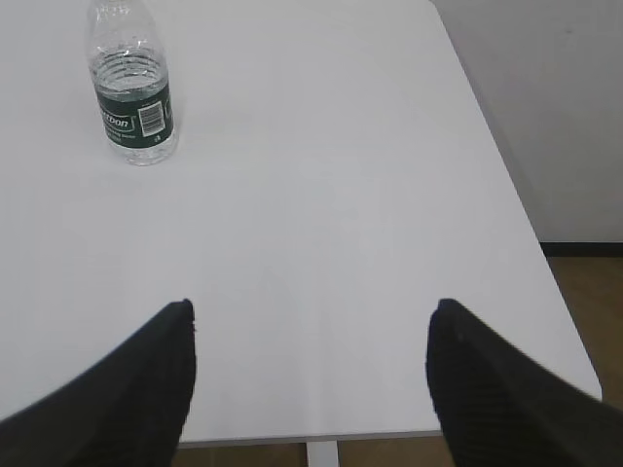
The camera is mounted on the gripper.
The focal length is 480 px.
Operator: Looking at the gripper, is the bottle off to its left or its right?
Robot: left
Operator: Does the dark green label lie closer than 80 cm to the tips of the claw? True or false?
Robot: true
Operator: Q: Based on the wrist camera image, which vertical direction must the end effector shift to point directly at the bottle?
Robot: up
